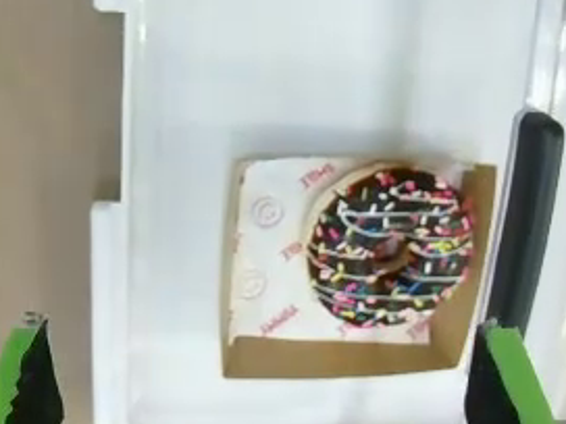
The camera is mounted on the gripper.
Question: Please tell me the depth of pixel (550, 279) as seen from the camera. Round it.
Answer: 18 inches

Question: Distance of the sprinkled chocolate donut at pixel (390, 248) from the lens? Round it.
Answer: 15 inches

Question: Work out how far pixel (242, 202) is from the camera's viewpoint. Round it.
Answer: 16 inches

